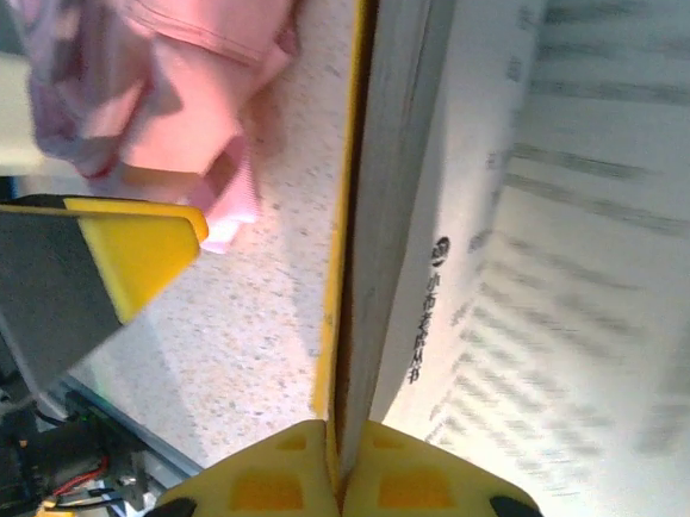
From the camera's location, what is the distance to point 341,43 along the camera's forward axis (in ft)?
0.657

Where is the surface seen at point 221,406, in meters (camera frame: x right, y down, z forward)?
(-0.083, 0.099, 0.306)

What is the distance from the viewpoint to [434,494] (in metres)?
0.069

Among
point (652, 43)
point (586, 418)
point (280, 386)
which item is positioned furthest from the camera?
point (280, 386)

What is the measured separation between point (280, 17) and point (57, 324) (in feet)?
0.500

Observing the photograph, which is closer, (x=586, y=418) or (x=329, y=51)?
(x=586, y=418)

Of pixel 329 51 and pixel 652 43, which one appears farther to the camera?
pixel 329 51

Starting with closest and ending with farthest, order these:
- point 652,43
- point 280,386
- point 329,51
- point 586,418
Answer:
1. point 652,43
2. point 586,418
3. point 329,51
4. point 280,386

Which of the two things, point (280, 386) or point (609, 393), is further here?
point (280, 386)

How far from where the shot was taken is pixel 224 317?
11.42 inches

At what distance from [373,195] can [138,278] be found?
0.109 m

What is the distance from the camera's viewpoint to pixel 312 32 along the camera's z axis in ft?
0.693

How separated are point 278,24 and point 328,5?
0.023 meters

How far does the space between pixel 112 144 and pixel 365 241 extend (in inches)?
8.19

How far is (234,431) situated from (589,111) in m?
0.265

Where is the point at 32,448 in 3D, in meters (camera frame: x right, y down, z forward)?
(-0.290, 0.177, 0.417)

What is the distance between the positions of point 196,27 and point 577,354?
0.186 meters

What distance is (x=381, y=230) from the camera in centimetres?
6.5

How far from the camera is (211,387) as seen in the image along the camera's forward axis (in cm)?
31.1

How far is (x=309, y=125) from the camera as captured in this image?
220mm

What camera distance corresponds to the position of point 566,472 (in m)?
0.154

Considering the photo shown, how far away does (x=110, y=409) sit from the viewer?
0.464 meters

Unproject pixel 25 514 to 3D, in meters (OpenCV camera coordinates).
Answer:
(-0.283, 0.226, 0.395)
